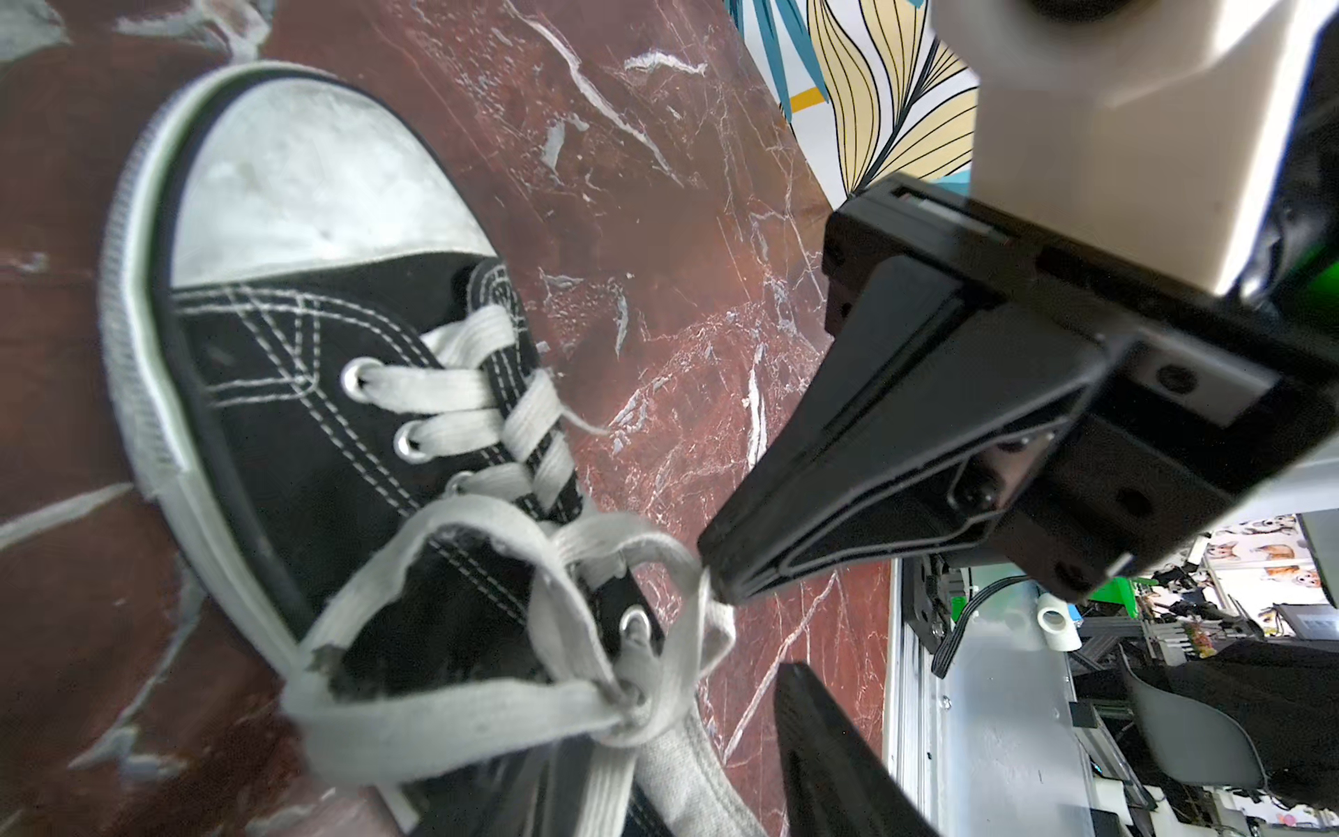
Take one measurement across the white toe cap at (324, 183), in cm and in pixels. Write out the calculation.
True span ≈ 4.5 cm
Edges: (313, 80), (333, 267)
Span in the image = √((333 - 313)² + (267 - 80)²) = 188 px
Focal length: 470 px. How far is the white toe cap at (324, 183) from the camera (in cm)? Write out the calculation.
Depth = focal length · true span / span in the image = 470 · 4.5 / 188 = 11.2 cm
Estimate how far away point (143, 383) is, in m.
0.09
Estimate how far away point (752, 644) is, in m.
0.23
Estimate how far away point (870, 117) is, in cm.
52.6
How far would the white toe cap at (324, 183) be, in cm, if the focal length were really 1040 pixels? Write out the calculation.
Depth = focal length · true span / span in the image = 1040 · 4.5 / 188 = 24.9 cm
